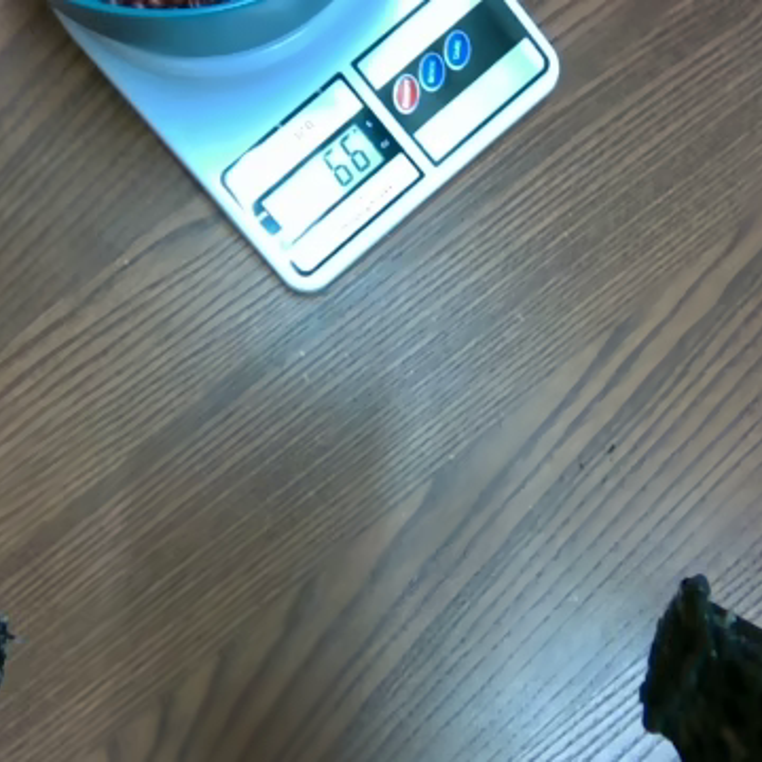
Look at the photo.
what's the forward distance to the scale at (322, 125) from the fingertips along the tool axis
Roughly 23.3 cm.

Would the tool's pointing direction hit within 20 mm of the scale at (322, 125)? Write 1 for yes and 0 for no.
0

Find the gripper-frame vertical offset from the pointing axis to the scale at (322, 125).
Up by 4.2 cm.

